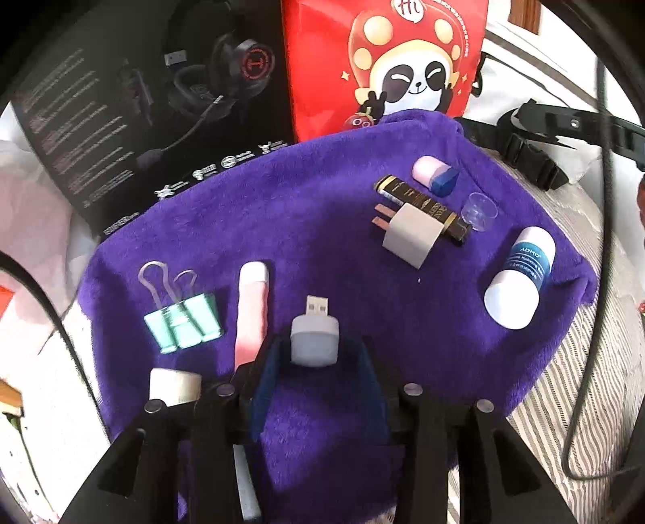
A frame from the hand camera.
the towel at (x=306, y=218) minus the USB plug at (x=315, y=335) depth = 5.6 cm.
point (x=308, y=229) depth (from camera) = 16.3 cm.
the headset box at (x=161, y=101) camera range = 11.2 cm.
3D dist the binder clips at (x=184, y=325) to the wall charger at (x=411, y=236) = 13.7 cm.
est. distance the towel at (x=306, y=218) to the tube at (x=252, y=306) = 7.4 cm.
